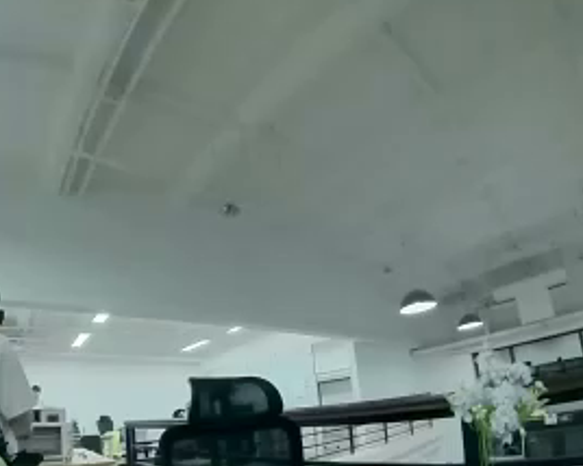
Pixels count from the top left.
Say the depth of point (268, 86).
Roughly 2.79 meters.
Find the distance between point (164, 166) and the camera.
About 3.19 meters.
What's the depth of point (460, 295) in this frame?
5.42 meters from the camera.
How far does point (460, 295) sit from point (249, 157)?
About 4.13 meters.
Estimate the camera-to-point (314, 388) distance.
Looks like 4.79 meters.
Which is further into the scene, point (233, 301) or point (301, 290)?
Point (301, 290) is further.
